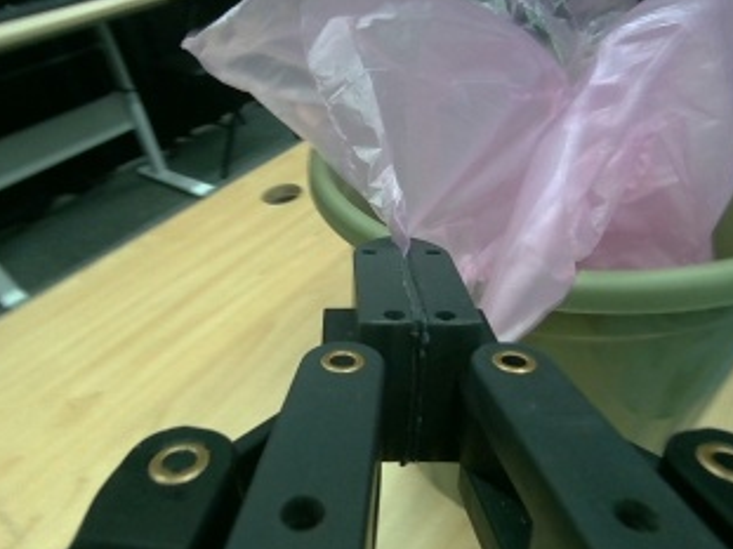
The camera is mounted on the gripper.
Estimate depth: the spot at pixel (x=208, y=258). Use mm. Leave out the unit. 528
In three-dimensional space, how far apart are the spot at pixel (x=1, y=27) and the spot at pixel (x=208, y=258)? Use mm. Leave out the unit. 1427
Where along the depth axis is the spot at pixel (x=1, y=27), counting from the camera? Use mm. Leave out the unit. 1422
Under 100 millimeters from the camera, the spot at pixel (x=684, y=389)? nope
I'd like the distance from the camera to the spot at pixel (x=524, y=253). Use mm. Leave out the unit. 126
